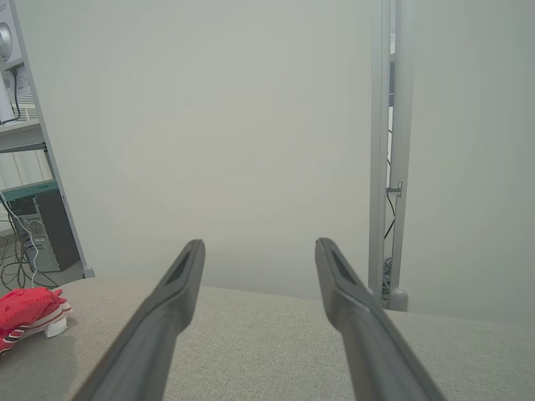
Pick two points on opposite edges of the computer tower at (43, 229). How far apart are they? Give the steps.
Physical size ≈ 44.6 cm
Endpoints: (32, 194), (56, 270)
Size in the image = √((56 − 32)² + (270 − 194)²) = 80 px
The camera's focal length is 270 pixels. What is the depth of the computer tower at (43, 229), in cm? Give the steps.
Depth = focal length × physical size / size in the image = 270 × 44.6 / 80 = 150.5 cm
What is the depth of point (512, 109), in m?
0.464
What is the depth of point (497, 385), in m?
0.247
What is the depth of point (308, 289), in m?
0.708
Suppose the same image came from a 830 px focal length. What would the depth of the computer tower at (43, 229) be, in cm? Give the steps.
Depth = focal length × physical size / size in the image = 830 × 44.6 / 80 = 462.7 cm
